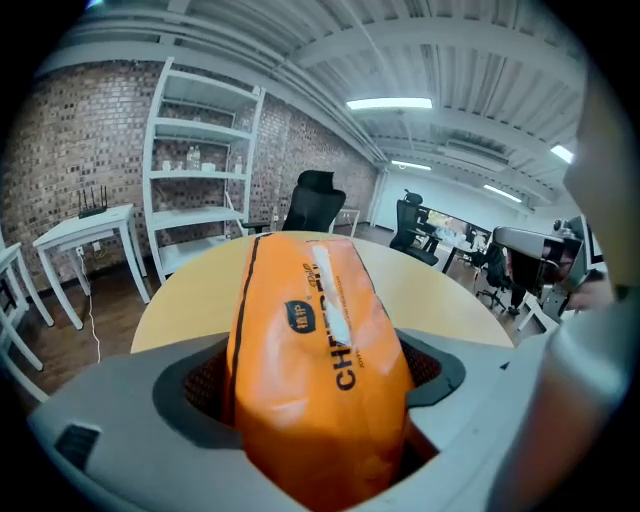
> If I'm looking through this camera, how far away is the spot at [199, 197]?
1416 millimetres.
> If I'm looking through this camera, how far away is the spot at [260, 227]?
1090 millimetres.
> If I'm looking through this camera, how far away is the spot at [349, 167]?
3477 millimetres.
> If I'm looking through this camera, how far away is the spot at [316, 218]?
1080 millimetres.
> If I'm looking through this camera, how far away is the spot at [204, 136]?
1032 millimetres.
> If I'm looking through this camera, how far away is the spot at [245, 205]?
1393 millimetres.
